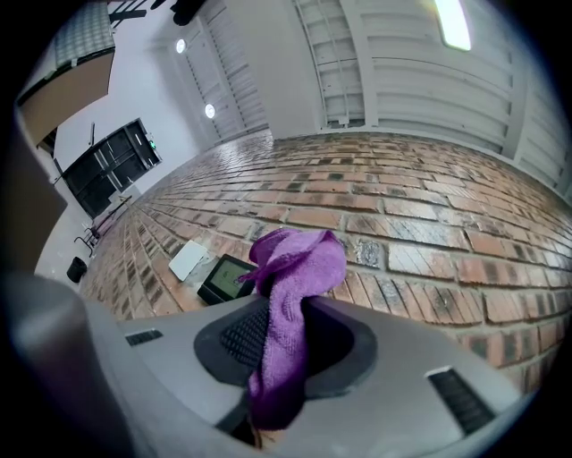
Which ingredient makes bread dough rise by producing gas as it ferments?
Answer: Yeast
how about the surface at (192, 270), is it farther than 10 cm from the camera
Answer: yes
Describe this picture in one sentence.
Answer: A wide-angle view from a gripper shows it holding a purple cloth in front of a reddish-brown brick surface, with white walls and bright lights in the background.
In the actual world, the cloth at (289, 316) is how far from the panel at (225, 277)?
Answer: 15.8 cm
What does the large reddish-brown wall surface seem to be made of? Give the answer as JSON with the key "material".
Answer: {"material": "brick"}
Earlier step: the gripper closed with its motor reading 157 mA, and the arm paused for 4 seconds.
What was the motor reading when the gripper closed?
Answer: 157 mA
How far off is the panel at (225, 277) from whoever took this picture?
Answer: 20.2 cm
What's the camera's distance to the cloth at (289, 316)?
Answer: 8.1 cm
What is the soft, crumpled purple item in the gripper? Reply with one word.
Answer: Cloth
